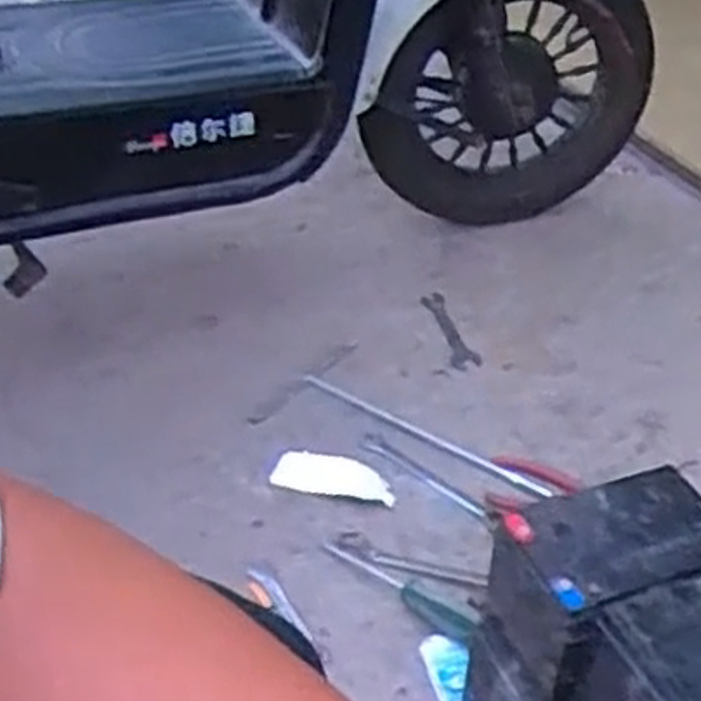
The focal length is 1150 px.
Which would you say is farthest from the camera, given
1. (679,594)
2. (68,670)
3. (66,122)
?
(66,122)

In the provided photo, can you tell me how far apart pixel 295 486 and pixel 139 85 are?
16.12 inches

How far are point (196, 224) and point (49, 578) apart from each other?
3.573 feet

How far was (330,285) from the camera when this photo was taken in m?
1.360

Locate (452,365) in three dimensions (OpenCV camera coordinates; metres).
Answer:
(0.113, 0.016, 1.265)

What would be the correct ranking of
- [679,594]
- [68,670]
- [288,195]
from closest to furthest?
1. [68,670]
2. [679,594]
3. [288,195]

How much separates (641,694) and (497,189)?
912 mm

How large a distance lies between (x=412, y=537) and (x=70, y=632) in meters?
0.763

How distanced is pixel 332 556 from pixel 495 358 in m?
0.341

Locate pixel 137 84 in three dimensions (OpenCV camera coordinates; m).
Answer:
(-0.201, -0.254, 1.111)

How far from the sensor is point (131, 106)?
1062mm

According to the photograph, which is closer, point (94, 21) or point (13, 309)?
point (94, 21)

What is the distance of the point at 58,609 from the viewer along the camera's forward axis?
32.2 centimetres

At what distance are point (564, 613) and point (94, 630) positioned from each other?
484 mm

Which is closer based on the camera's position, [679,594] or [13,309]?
[679,594]

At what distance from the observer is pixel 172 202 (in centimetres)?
113.1

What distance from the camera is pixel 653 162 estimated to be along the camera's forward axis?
1581mm

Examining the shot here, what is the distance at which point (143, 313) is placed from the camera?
1.322 metres

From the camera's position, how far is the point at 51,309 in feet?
4.287

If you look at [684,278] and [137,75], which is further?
[684,278]

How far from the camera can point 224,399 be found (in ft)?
3.939

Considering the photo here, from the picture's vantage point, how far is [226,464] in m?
1.111

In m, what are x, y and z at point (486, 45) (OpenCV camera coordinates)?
(0.157, -0.351, 1.307)
